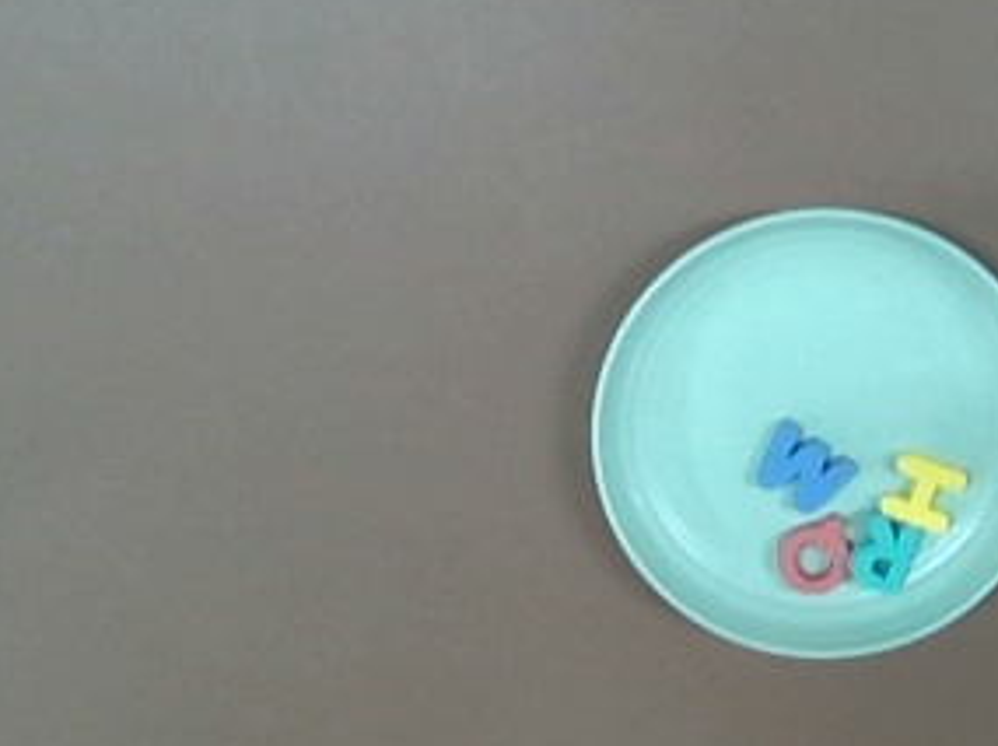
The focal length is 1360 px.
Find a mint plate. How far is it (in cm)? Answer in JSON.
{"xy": [793, 327], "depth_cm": 59.7}
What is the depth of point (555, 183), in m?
0.587
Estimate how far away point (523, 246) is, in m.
0.593
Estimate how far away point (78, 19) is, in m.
0.577
